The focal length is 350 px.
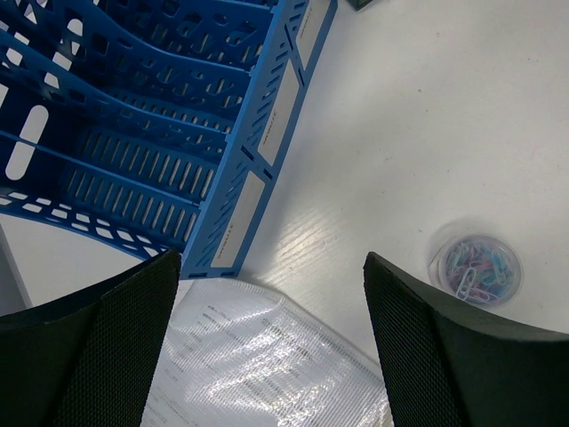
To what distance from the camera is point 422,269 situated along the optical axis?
12.81 inches

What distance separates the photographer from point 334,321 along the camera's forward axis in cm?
33.6

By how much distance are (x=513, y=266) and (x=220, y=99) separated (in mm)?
289

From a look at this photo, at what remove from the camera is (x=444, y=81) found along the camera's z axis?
346 mm

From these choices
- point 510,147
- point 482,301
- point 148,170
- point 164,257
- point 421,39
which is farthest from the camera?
point 148,170

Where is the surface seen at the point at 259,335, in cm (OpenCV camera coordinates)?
(-2.4, 11.8, 34.2)

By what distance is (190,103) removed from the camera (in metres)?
0.379

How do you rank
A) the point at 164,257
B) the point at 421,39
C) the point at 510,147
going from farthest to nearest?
1. the point at 421,39
2. the point at 510,147
3. the point at 164,257

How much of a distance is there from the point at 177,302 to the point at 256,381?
0.381ft

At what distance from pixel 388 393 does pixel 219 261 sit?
0.207 meters

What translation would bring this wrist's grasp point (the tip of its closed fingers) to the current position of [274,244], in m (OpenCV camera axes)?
(-0.003, 0.012, 0.210)

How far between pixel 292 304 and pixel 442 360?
27.5 centimetres

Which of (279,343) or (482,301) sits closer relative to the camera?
(482,301)

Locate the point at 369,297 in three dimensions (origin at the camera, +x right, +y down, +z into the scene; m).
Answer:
(0.035, 0.033, 0.140)

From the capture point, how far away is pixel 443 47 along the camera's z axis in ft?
1.152

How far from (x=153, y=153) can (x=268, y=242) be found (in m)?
0.170

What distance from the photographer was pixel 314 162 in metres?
0.362

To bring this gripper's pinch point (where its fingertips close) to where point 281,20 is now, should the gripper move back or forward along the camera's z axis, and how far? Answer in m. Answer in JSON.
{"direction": "forward", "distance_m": 0.110}

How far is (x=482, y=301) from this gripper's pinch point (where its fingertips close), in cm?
20.0

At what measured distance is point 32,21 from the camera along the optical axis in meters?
0.323

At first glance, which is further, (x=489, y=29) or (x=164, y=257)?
(x=489, y=29)

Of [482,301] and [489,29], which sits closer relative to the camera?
[482,301]

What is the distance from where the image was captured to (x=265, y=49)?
25.2cm

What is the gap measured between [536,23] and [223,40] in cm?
30.3

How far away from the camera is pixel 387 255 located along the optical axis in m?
0.334

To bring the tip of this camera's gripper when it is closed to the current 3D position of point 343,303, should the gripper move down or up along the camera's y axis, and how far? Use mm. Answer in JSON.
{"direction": "down", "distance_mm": 67}

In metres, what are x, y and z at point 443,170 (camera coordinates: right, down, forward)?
(0.154, -0.044, 0.334)
